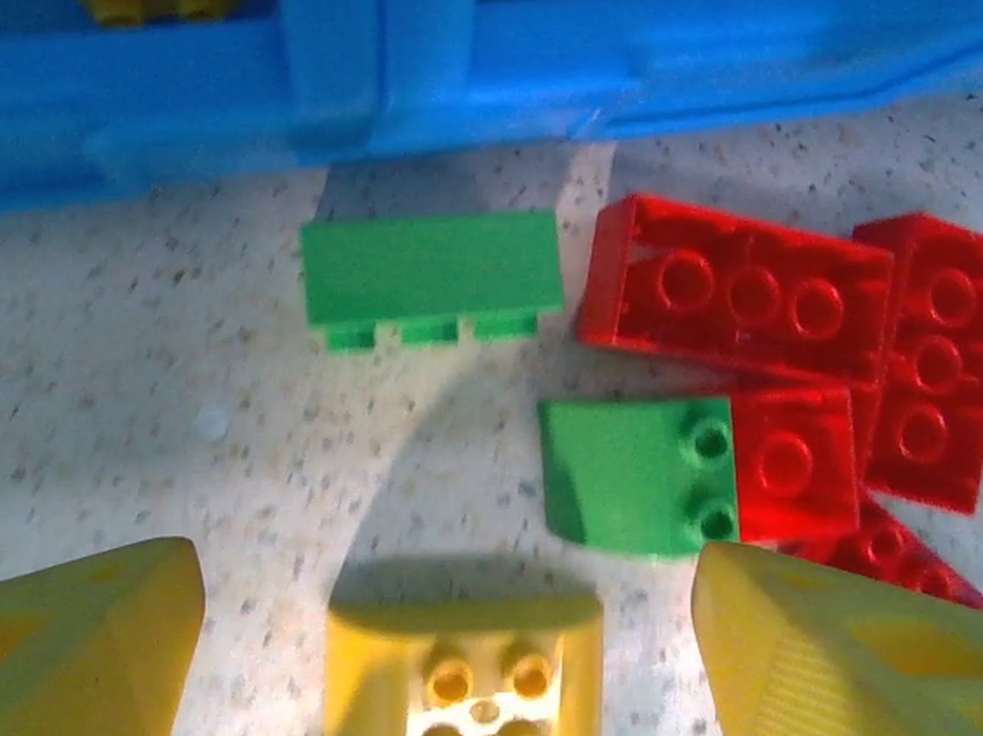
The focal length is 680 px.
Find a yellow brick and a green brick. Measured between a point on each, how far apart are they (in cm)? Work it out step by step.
Yellow brick: pixel (463, 670), depth: about 13.1 cm
Green brick: pixel (428, 275), depth: about 12.3 cm
Difference in the image plane: about 7.6 cm
Depth difference = 13.1 - 12.3 = 0.8 cm
Total distance = sqrt(difference in the image plane^2 + depth difference^2) = sqrt(7.6^2 + 0.8^2) = 7.6 cm
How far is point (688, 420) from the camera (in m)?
0.133
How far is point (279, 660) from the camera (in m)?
0.148
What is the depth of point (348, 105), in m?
0.097
